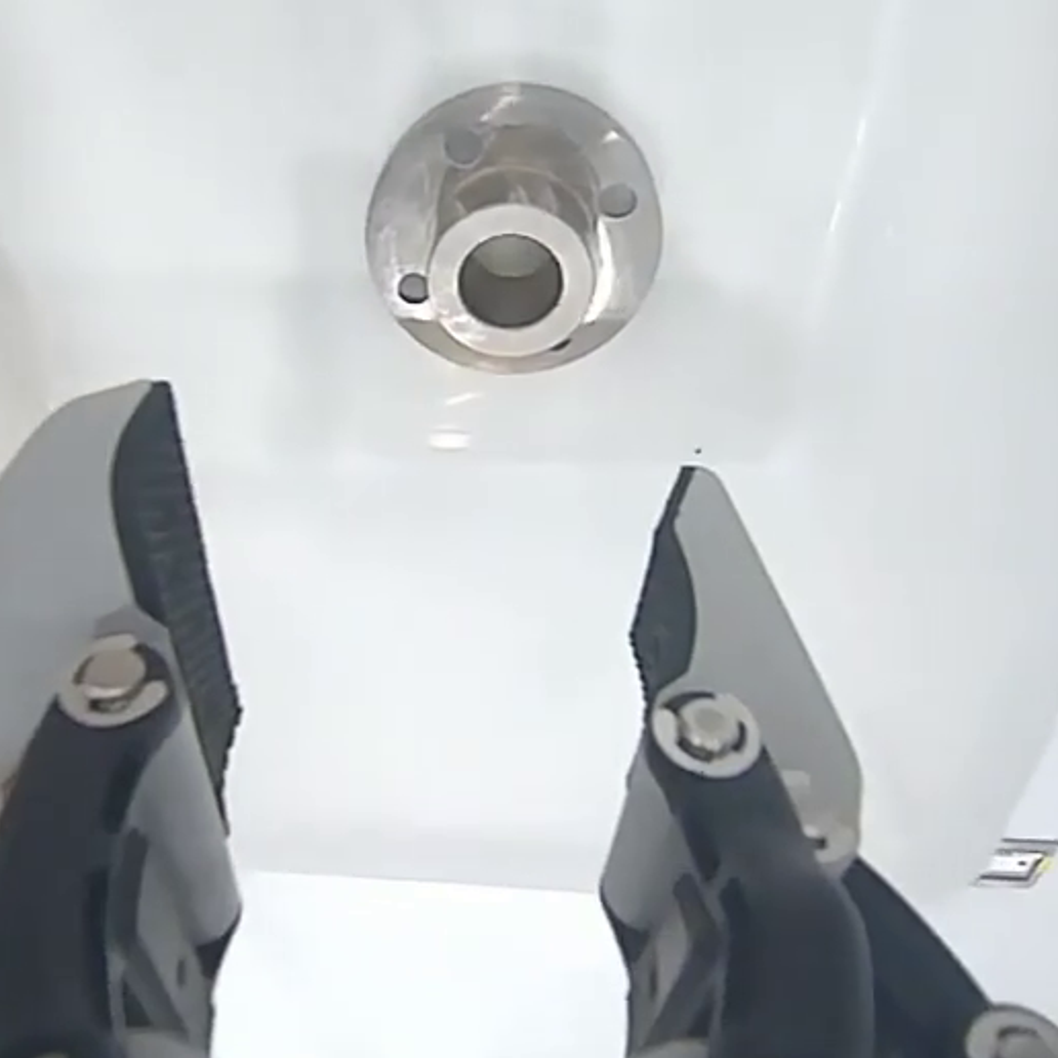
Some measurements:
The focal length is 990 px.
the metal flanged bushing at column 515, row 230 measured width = 55 mm
